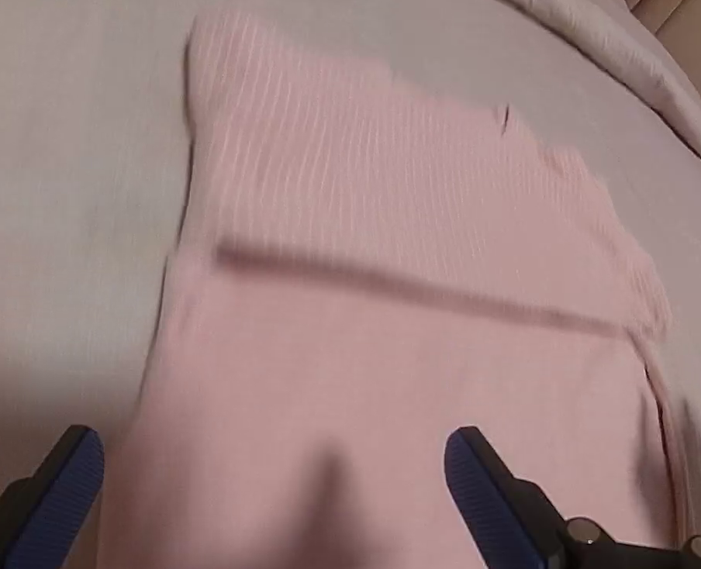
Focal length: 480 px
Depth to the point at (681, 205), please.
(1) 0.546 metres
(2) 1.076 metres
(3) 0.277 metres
(1)
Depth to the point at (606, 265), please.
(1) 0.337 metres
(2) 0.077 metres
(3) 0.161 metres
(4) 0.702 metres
(1)
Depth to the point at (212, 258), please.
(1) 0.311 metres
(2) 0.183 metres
(2)
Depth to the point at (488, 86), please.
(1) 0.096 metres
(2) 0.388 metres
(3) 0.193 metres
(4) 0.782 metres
(2)
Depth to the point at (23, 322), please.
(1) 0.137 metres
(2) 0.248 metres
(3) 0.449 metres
(1)
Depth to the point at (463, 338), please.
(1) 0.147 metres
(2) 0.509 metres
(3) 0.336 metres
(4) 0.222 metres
(4)
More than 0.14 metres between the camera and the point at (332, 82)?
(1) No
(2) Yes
(2)
